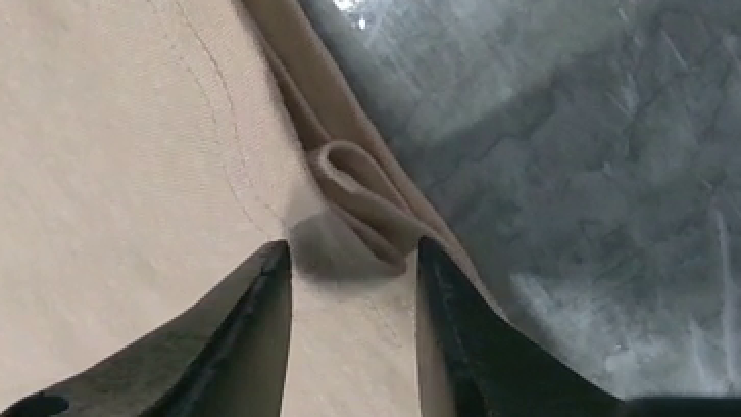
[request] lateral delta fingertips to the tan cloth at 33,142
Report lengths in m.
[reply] left 0.077 meters
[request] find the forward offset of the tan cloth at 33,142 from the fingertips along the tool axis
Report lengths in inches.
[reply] roughly 1.7 inches
